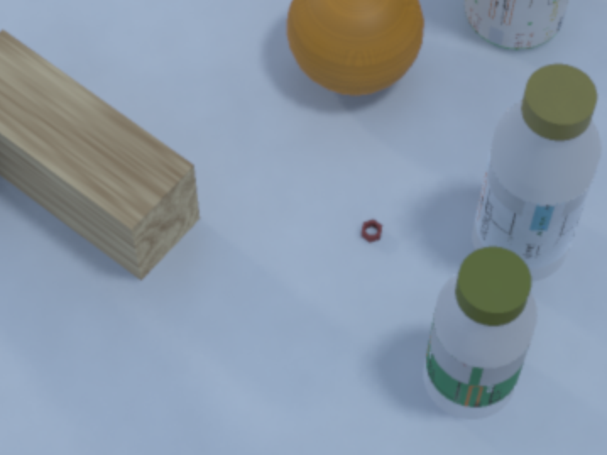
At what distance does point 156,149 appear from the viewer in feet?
2.316

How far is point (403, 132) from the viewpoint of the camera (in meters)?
0.772

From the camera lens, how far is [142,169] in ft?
2.300

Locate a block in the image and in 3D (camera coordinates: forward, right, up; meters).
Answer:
(76, 154), at (0.705, -0.103, 0.033)

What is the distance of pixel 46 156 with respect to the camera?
704 mm

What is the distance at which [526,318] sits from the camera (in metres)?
0.636

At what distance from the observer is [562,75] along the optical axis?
2.082 ft

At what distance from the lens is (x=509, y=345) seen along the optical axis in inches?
25.07

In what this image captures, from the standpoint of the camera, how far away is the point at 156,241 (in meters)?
0.719
